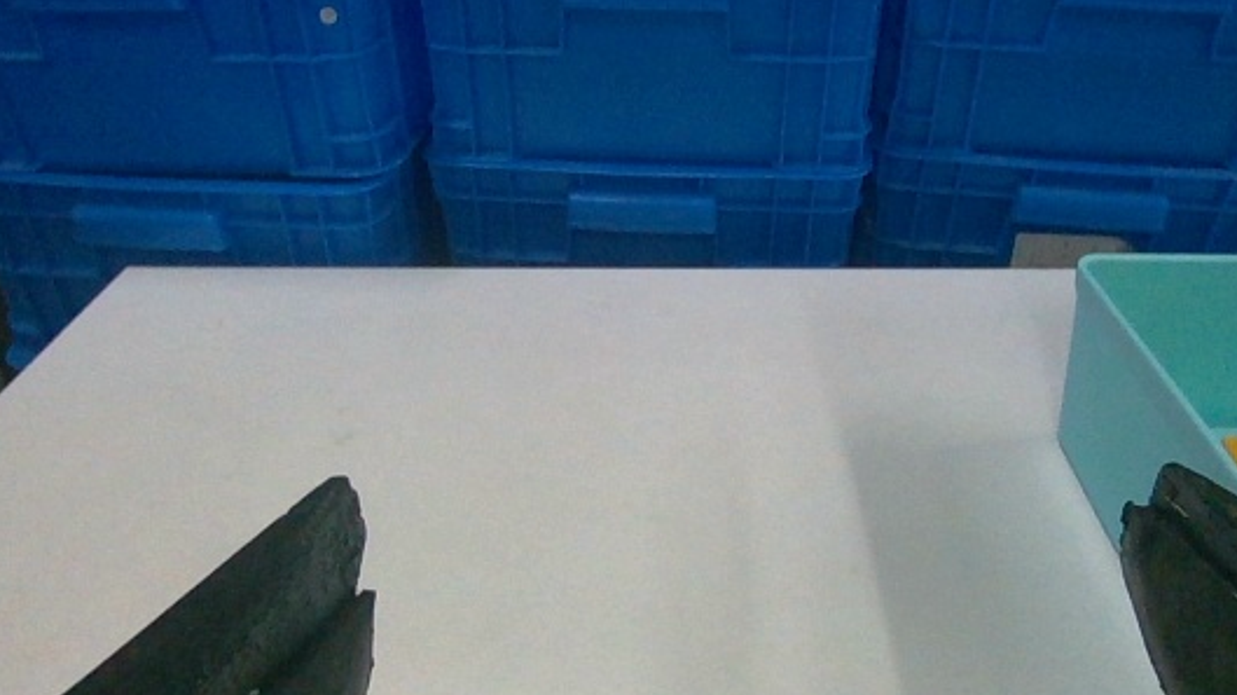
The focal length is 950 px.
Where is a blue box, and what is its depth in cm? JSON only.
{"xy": [695, 43], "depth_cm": 61.1}
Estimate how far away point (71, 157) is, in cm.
62.6
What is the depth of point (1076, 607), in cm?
39.6
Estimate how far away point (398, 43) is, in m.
0.620
